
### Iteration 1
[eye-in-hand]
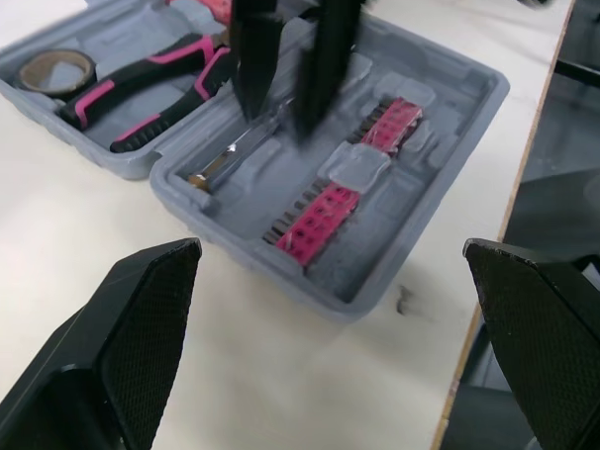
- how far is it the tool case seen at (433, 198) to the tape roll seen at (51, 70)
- Around 22.6 cm

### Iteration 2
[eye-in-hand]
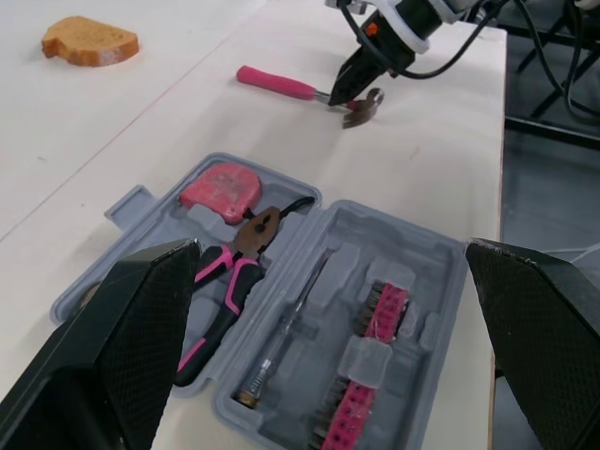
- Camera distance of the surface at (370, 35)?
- Around 37.8 cm
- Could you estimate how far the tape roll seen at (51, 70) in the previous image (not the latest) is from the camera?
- Around 22.5 cm

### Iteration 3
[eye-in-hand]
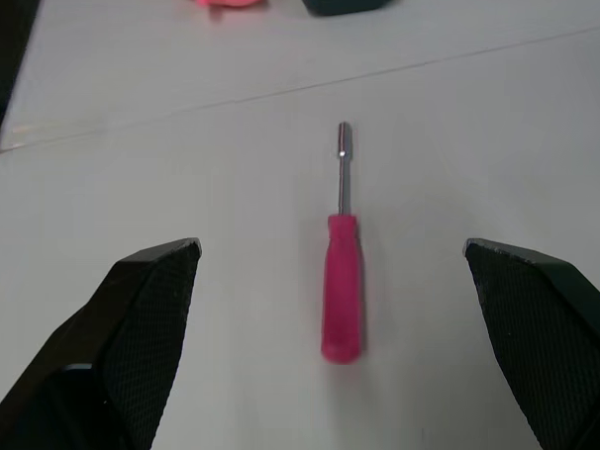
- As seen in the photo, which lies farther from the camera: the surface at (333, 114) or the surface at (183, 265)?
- The surface at (333, 114)
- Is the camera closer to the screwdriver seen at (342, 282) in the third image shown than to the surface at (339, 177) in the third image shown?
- Yes
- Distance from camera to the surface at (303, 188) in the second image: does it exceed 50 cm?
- No

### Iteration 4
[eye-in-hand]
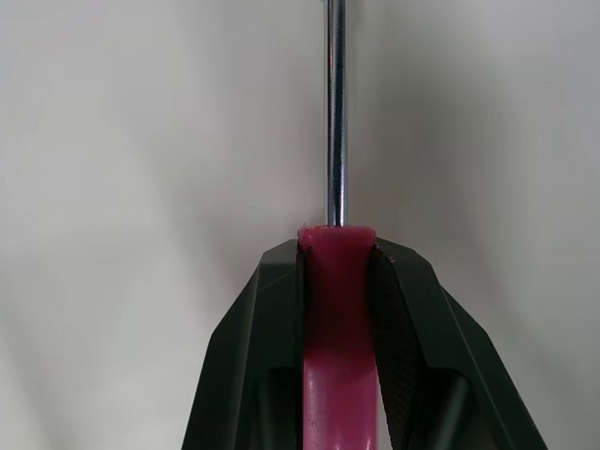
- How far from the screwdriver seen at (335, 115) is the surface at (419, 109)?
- Around 2.9 cm
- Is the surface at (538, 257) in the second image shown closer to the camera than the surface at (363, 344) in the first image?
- Yes
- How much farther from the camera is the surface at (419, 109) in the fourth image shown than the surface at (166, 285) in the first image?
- 3.0 cm

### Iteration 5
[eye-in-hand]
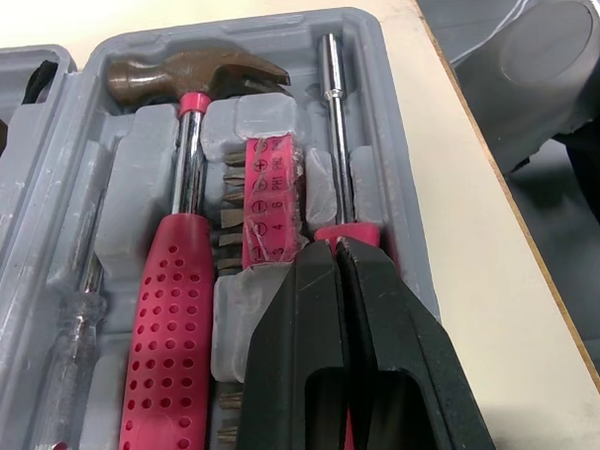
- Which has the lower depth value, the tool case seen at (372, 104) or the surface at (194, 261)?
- The surface at (194, 261)
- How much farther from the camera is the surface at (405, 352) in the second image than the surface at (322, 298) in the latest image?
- 19.4 cm
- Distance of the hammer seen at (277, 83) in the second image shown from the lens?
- Around 47.2 cm
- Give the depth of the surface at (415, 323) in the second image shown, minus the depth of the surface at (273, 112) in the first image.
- 5.6 cm
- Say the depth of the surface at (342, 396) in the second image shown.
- Around 24.1 cm
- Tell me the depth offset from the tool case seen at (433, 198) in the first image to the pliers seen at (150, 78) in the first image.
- Around 3.6 cm
